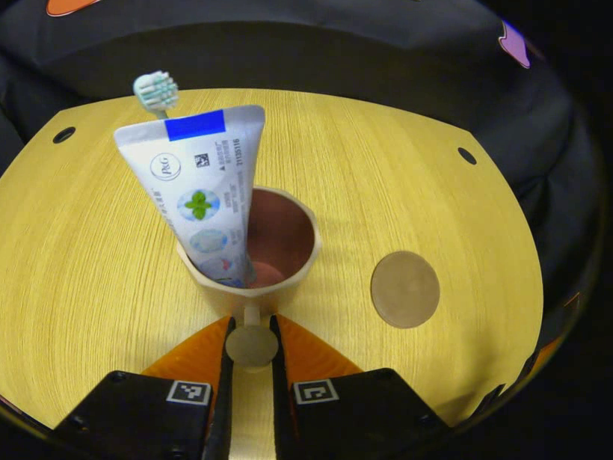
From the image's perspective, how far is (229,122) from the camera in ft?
0.222

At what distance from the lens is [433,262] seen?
0.278 m

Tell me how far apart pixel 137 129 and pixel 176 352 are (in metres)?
0.113

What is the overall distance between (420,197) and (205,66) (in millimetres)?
446

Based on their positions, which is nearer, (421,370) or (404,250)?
(421,370)

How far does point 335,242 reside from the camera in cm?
25.8

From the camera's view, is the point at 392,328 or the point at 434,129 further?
the point at 434,129

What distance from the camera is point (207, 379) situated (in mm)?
74

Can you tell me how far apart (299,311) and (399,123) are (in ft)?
1.497

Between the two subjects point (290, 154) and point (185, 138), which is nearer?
point (185, 138)

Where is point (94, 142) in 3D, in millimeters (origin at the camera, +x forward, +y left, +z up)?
(257, 346, 173)

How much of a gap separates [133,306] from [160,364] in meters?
0.139

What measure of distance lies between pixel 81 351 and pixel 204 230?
0.741 ft

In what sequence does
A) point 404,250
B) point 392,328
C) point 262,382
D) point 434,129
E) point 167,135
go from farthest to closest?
point 434,129 > point 404,250 > point 392,328 > point 262,382 > point 167,135

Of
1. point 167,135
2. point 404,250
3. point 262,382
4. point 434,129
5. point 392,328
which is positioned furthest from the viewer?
point 434,129

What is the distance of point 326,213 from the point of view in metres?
0.275

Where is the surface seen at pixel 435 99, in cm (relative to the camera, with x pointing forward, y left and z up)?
(42.3, -32.7, 33.2)

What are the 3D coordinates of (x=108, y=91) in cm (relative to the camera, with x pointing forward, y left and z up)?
(28.8, 39.5, 34.3)

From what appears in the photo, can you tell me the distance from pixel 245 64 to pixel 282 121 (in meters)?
0.156

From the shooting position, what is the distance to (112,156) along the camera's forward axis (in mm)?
250

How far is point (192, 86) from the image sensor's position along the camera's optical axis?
1.139 ft

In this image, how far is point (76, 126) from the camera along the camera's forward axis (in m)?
0.268

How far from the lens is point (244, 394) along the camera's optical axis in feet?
0.520
